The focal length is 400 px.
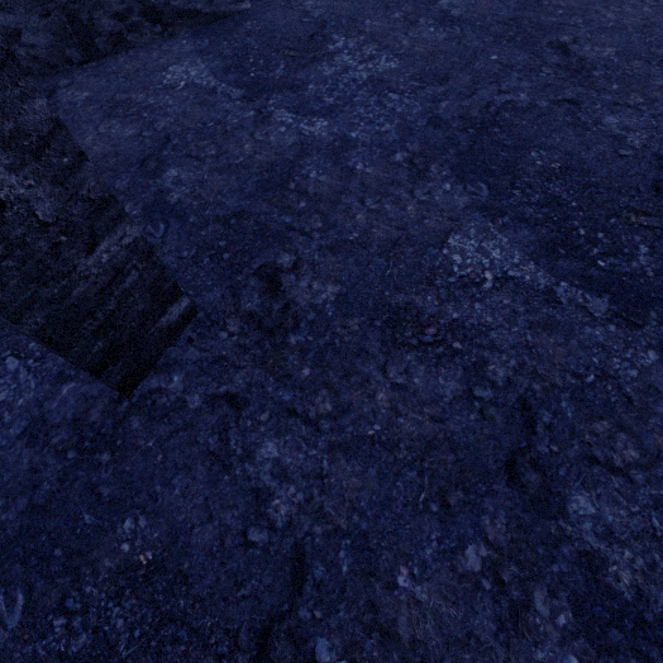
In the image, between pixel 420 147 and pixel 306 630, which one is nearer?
pixel 306 630

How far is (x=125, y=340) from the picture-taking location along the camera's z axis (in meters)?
2.04

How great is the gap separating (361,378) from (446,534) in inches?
31.7

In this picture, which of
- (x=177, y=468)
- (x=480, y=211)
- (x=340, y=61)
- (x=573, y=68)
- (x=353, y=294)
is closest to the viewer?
(x=177, y=468)

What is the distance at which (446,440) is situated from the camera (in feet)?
6.35

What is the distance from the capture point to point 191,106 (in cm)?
353

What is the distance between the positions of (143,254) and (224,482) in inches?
44.8

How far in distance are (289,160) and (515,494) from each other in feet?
8.67

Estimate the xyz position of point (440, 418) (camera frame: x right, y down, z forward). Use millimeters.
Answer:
(542, 425, 1991)

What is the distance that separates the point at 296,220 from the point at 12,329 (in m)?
1.89

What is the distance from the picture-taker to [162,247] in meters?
2.74

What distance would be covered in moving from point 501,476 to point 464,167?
2.08 m

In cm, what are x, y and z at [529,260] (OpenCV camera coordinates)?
(119, -43, 239)

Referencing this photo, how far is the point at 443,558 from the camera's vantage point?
5.61 feet

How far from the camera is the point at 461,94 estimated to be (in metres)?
3.24

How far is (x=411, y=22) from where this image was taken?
388 cm

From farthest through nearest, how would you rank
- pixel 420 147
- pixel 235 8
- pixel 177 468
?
pixel 235 8
pixel 420 147
pixel 177 468

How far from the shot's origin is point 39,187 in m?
1.39

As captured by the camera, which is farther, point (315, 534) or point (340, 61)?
point (340, 61)

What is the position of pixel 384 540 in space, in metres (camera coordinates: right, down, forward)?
(0.23, 0.90, 1.76)

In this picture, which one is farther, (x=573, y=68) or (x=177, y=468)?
(x=573, y=68)

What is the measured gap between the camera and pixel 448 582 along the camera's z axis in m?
1.67

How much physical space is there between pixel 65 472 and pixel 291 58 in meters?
3.81
